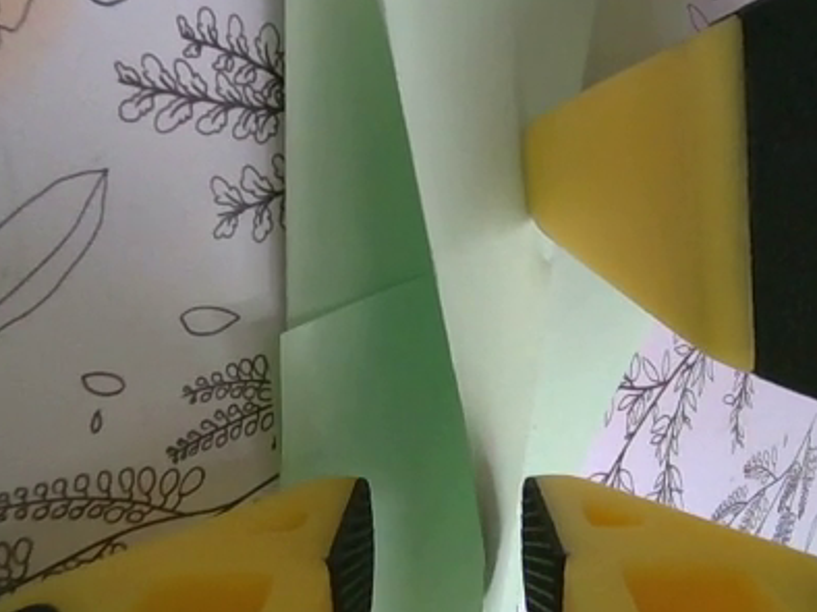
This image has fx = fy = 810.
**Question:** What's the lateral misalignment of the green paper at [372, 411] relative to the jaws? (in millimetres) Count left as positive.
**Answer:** +10

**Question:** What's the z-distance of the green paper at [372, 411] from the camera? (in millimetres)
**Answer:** 108

